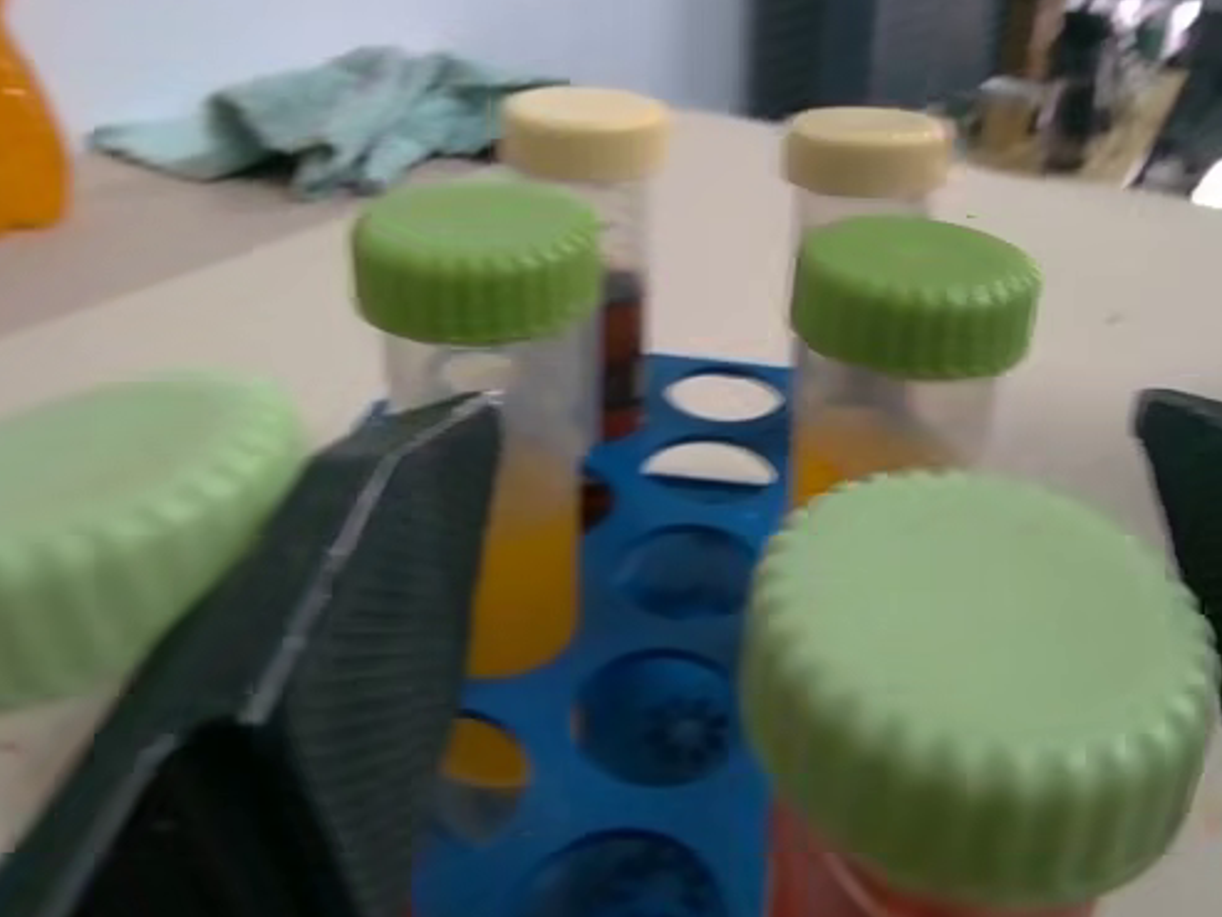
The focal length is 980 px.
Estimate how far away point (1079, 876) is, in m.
0.058
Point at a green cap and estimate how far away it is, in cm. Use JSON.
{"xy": [980, 672], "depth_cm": 6.2}
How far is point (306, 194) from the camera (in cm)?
51.5
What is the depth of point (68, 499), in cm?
6.6
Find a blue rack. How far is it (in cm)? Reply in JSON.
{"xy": [633, 833], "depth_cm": 13.0}
